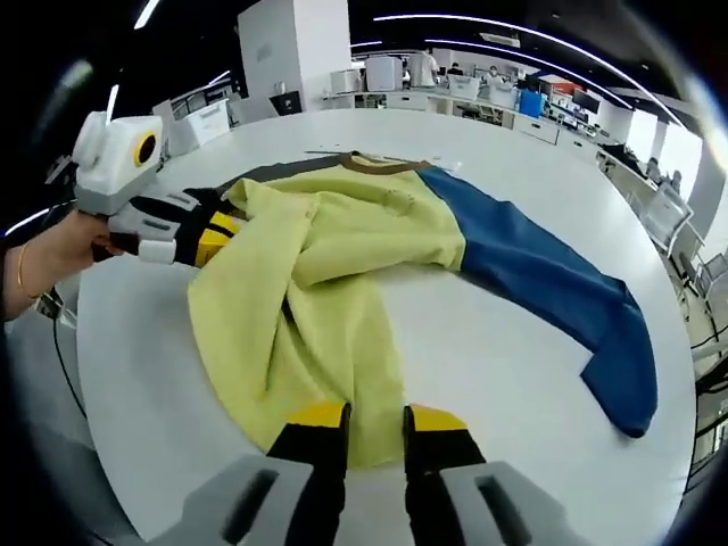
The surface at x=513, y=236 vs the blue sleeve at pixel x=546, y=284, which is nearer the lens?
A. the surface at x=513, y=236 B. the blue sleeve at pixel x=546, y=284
B

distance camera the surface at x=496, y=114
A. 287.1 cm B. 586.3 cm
A

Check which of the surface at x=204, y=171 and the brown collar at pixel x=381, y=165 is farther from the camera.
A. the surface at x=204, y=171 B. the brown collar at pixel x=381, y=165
A

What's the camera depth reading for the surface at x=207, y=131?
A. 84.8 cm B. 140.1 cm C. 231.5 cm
A

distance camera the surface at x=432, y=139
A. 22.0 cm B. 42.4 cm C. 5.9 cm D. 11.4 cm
B

